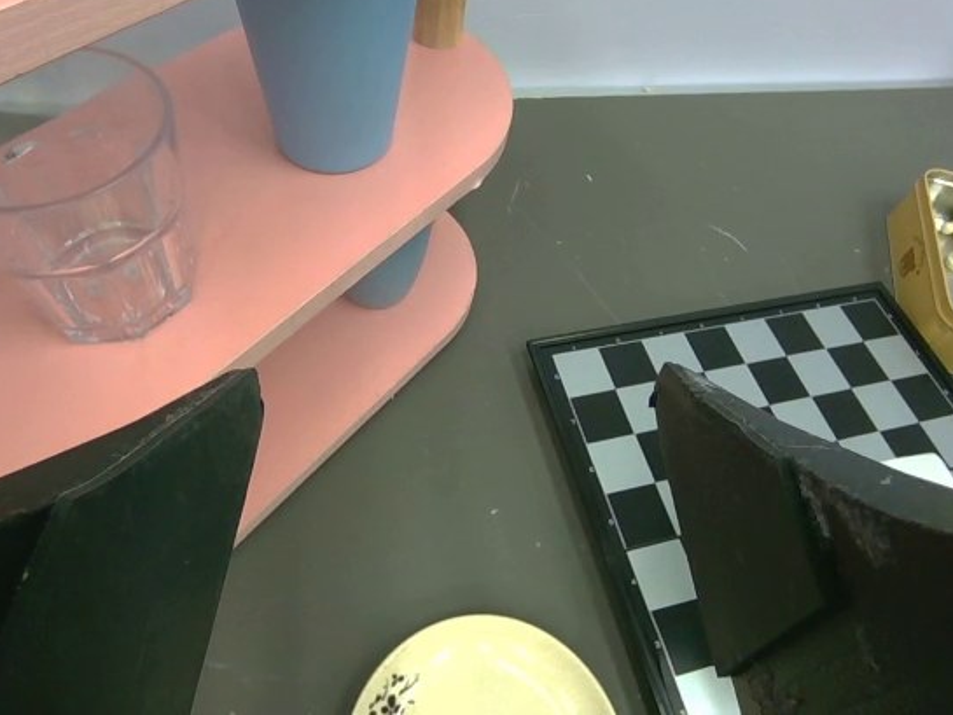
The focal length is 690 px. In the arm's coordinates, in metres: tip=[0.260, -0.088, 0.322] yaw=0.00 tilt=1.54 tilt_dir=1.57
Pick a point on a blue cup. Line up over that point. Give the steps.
Blue cup: pixel (327, 14)
Spot straight below the gripper: (407, 655)
Gap right in the picture ≈ -0.051 m
Gap up in the picture ≈ 0.171 m
Picture right, in the arm's axes = (cos(yaw), sin(yaw)) = (cos(0.00), sin(0.00)) = (1.000, 0.000)
Picture up, in the arm's axes = (-sin(yaw), cos(yaw)) = (0.000, 1.000)
Move = gap right * picture right + gap up * picture up = -0.051 * (1.000, 0.000) + 0.171 * (0.000, 1.000) = (-0.051, 0.171) m
New position = tip + move = (0.260, -0.088) + (-0.051, 0.171) = (0.209, 0.083) m
Length of the move = sqrt((-0.051)^2 + 0.171^2) = 0.178 m
Lined up before the move (within 0.02 m)? 0.178 >= 0.02, so no
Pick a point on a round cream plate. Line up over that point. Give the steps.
Round cream plate: pixel (467, 663)
Spot straight below the gripper: (407, 655)
Gap right in the picture ≈ 0.034 m
Gap up in the picture ≈ -0.002 m
Picture right, in the arm's axes = (cos(yaw), sin(yaw)) = (cos(0.00), sin(0.00)) = (1.000, 0.000)
Picture up, in the arm's axes = (-sin(yaw), cos(yaw)) = (0.000, 1.000)
Move = gap right * picture right + gap up * picture up = 0.034 * (1.000, 0.000) + (-0.002) * (0.000, 1.000) = (0.034, -0.002) m
New position = tip + move = (0.260, -0.088) + (0.034, -0.002) = (0.294, -0.090) m
Length of the move = sqrt(0.034^2 + (-0.002)^2) = 0.034 m
Lined up before the move (within 0.02 m)? 0.034 >= 0.02, so no
